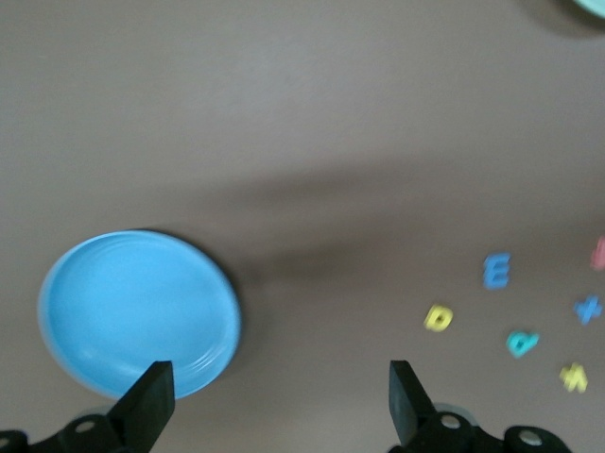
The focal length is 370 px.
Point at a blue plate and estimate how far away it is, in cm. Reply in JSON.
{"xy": [130, 299], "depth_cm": 39.2}
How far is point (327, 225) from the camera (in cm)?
38.6
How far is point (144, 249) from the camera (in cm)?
37.6
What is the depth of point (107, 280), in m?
0.384
